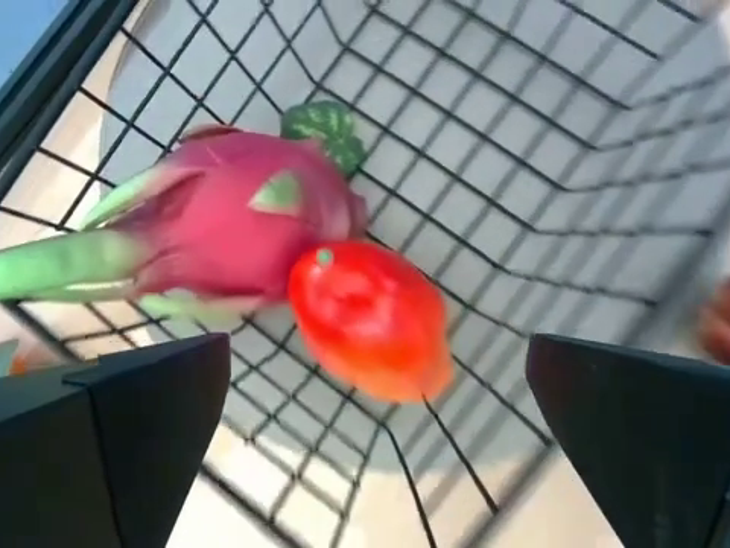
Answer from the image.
Let me know the depth of the spot at pixel (560, 420). Answer in centimetres.
Answer: 9.9 cm
Let me know the depth of the spot at pixel (624, 81). Answer in centimetres.
Answer: 28.3 cm
Now find how far the spot at pixel (560, 420) is from the spot at pixel (318, 402). Answer in centimetres.
Answer: 19.2 cm
i need the depth for the spot at pixel (318, 402)
Answer in centimetres.
Answer: 27.5 cm
Let me know the depth of the spot at pixel (714, 209). Answer in centimetres.
Answer: 27.3 cm
How far do you reckon the spot at pixel (151, 44) is from the spot at pixel (116, 160)? Answer in centimetres.
Answer: 7.4 cm
How far from the camera would you say the spot at pixel (116, 160) is? Answer in centimetres.
Answer: 29.4 cm
At what distance from the camera does the spot at pixel (151, 44) appear? Answer in centimetres.
Answer: 29.3 cm
